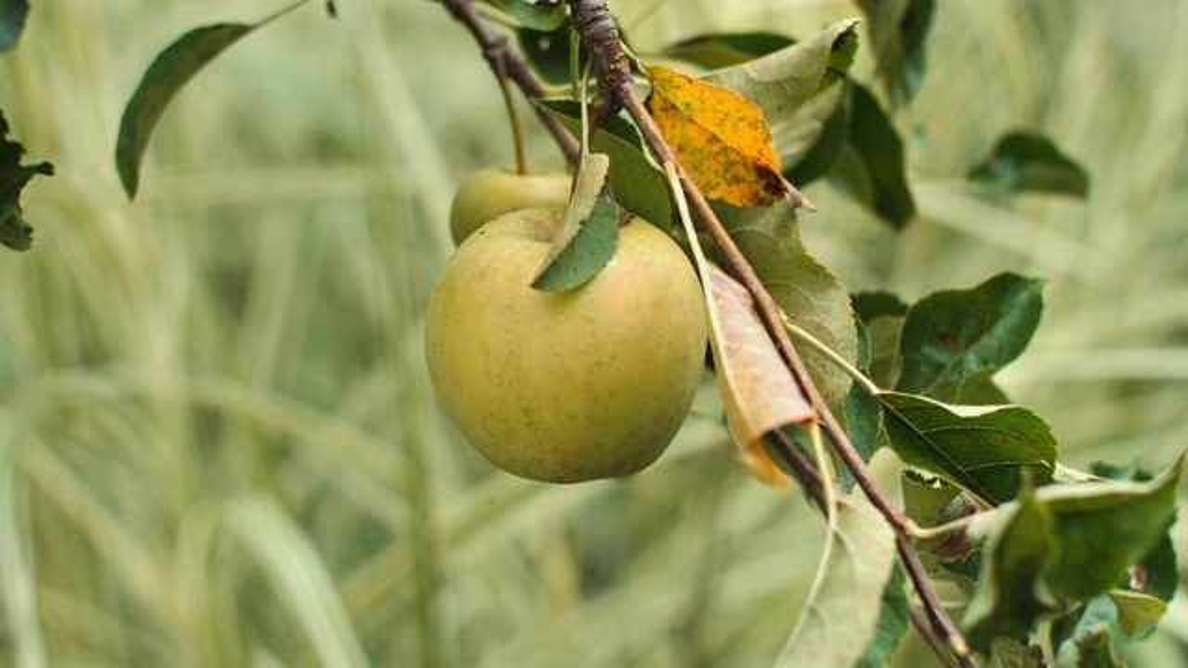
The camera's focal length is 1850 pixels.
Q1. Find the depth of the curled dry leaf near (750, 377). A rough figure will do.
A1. Looks like 43 cm.

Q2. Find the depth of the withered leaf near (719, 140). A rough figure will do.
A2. Looks like 49 cm.

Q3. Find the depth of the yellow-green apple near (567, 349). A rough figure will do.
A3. Looks like 46 cm.

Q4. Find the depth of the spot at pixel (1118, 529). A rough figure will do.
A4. Looks like 41 cm.

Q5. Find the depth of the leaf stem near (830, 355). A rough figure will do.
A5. Looks like 48 cm.

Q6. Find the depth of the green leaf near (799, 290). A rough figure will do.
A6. Looks like 50 cm.

